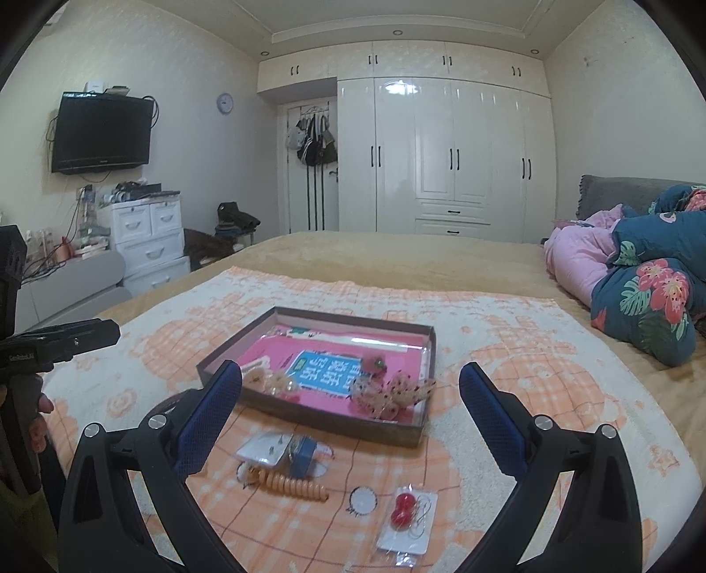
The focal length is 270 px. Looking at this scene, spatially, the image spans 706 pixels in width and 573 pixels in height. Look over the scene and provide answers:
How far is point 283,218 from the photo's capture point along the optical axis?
3.527 m

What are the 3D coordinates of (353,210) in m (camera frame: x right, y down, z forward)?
(0.028, -0.829, 2.753)

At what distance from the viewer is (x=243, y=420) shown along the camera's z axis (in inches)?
11.09

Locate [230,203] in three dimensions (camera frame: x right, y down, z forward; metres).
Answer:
(-1.188, -0.859, 2.413)

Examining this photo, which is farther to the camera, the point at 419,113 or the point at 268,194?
the point at 268,194

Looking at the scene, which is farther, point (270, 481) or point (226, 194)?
point (226, 194)

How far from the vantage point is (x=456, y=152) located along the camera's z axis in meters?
2.309

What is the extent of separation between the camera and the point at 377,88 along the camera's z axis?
224.4cm

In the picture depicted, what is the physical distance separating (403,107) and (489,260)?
2099 millimetres

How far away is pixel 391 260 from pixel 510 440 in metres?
0.995

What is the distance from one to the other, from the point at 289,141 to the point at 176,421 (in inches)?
145.25

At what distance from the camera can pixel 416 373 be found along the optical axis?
37.6cm

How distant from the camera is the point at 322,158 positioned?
10.080 ft

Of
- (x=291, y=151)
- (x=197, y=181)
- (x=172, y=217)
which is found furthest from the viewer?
(x=291, y=151)

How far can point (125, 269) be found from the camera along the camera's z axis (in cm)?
107.8

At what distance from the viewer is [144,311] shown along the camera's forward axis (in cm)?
54.2

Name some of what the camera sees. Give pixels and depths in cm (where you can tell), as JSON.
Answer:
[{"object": "card", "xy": [404, 516], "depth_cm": 15.4}, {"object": "orange coil tie", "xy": [287, 483]}, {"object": "spotted bow", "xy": [388, 392]}, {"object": "wall television", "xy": [102, 132]}, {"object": "small blue-and-white packet", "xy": [287, 450], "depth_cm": 21.5}, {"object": "shallow brown box", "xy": [419, 434], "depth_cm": 24.0}]

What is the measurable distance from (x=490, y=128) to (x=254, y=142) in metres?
2.592
